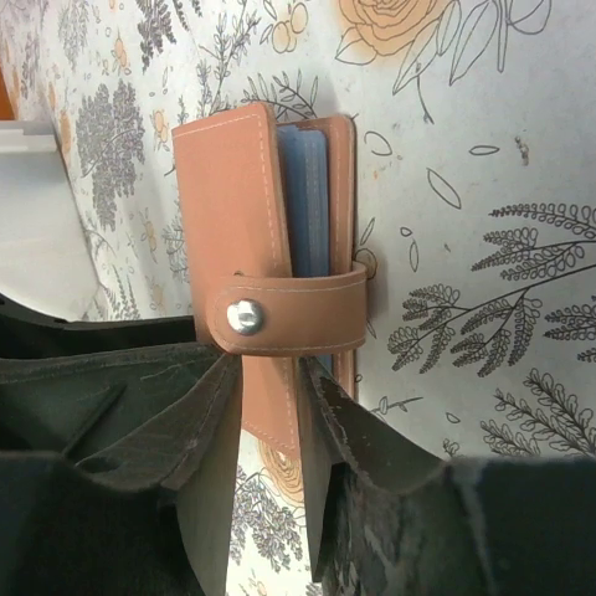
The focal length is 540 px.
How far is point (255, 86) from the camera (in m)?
0.185
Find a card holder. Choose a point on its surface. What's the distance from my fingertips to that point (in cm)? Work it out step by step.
Where the fingertips would meet: at (269, 370), depth: about 14.9 cm
Card holder: at (308, 309), depth: about 14.2 cm
Forward = object depth - fingertip depth = 14.2 - 14.9 = -0.7 cm
Right of the fingertips: about 1.0 cm
Down from the fingertips: about -1.7 cm
Straight-line distance = sqrt(forward^2 + right^2 + down^2) = sqrt((-0.7)^2 + 1.0^2 + (-1.7)^2) = 2.1 cm
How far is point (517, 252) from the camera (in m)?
0.116
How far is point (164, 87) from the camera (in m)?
0.245
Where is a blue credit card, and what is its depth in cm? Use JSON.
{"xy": [301, 143], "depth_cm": 15.1}
